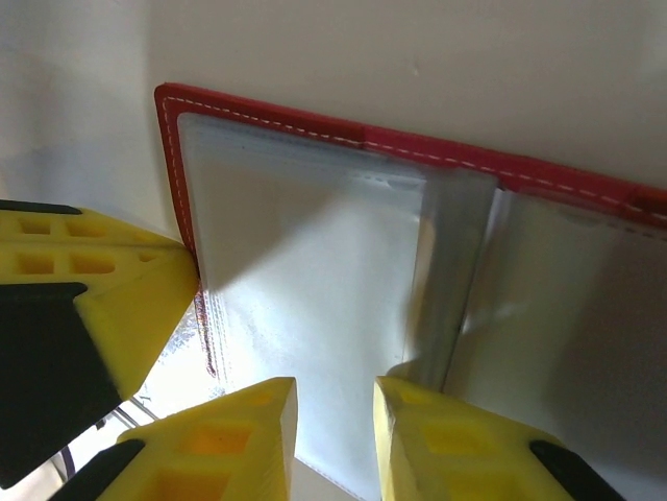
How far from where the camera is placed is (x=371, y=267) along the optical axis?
8.0cm

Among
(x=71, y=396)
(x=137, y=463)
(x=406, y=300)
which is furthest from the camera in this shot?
(x=71, y=396)

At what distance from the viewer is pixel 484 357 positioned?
0.255 feet

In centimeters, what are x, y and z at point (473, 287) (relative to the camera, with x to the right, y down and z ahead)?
(2.5, 0.7, 7.3)

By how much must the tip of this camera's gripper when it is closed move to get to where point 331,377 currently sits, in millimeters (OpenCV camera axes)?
(-1, -2, 8)

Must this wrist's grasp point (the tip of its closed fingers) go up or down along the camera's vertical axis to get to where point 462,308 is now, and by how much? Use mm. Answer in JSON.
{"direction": "up", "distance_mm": 23}

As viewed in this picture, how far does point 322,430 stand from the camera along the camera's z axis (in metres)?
0.12

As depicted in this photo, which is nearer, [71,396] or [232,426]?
[232,426]

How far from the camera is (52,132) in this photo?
148mm

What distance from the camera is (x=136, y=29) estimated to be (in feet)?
0.33

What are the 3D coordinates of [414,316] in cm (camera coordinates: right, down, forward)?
(1.6, 1.3, 7.9)

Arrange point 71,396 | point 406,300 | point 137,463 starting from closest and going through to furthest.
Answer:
point 137,463
point 406,300
point 71,396

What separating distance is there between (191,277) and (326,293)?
5.3cm

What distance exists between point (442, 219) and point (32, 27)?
14.0 centimetres

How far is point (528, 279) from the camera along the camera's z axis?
0.07m

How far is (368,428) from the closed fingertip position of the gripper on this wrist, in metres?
0.02

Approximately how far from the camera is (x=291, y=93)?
3.29 inches

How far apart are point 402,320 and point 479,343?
1.5cm

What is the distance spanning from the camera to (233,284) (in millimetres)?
111

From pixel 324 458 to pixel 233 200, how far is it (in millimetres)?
91

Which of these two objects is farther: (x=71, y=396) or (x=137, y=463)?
(x=71, y=396)

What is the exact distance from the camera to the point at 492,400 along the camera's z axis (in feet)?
0.27

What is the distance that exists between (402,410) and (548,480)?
0.083 ft

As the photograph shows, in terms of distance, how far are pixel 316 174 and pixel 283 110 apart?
1.7 centimetres

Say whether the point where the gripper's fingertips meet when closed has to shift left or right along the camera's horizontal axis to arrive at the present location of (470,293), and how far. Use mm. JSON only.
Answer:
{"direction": "right", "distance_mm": 24}

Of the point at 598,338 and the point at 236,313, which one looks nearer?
the point at 598,338

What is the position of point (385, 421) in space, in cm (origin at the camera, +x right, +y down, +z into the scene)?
(1.0, 3.3, 7.8)
